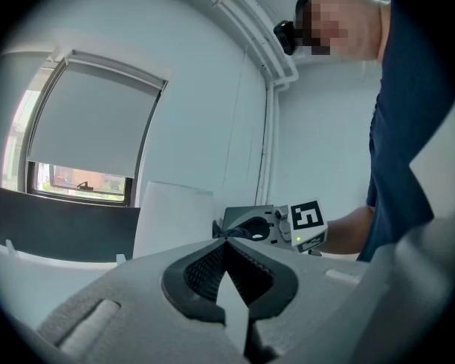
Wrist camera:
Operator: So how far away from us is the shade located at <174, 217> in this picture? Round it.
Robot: 16 cm.
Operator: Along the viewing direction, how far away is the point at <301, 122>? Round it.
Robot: 117 cm.
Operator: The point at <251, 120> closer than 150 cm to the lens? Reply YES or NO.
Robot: YES.
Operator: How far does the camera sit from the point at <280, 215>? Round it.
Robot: 20 cm.
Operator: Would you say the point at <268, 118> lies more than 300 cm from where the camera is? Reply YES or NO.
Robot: NO.
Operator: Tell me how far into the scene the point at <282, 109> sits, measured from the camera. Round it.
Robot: 133 cm.
